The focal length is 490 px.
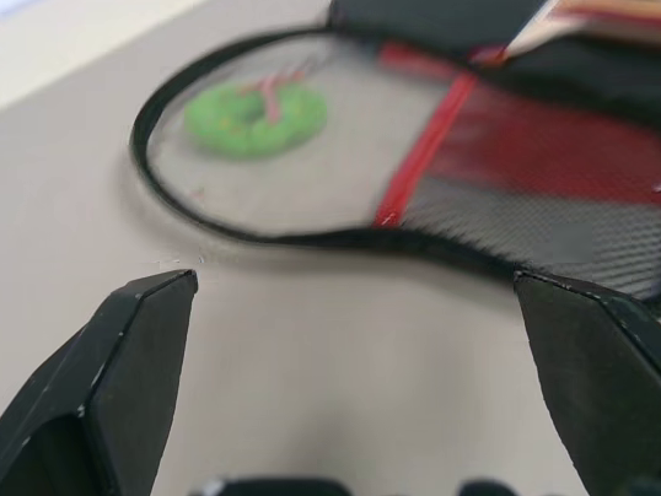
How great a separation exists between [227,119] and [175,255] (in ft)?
0.333

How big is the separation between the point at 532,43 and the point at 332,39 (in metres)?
0.128

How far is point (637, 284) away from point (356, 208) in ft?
0.375

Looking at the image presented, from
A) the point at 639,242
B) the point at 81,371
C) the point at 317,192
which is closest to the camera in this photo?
the point at 81,371

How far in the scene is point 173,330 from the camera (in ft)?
0.290

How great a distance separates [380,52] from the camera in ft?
1.003

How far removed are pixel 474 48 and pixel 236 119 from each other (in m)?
0.146

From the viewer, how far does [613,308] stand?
7.5cm

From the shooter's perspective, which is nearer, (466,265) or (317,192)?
(466,265)

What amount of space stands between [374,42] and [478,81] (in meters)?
0.076

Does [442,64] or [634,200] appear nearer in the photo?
[634,200]

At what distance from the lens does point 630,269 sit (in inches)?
7.06

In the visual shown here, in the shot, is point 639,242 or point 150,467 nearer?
point 150,467

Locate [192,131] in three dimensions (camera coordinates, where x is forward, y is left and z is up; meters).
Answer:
(0.275, 0.079, 0.066)

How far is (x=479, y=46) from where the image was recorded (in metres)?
0.287

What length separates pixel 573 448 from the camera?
8.2cm

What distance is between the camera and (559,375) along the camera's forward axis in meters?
0.087

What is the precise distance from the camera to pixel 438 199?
216mm

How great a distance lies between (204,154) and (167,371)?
0.645 ft

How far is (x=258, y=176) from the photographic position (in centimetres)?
24.7

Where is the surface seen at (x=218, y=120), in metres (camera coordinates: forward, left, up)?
(0.279, 0.065, 0.073)

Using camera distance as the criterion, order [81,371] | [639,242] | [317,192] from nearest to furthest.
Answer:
[81,371] < [639,242] < [317,192]

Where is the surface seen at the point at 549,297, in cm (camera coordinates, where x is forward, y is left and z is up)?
(9.1, -4.1, -0.9)
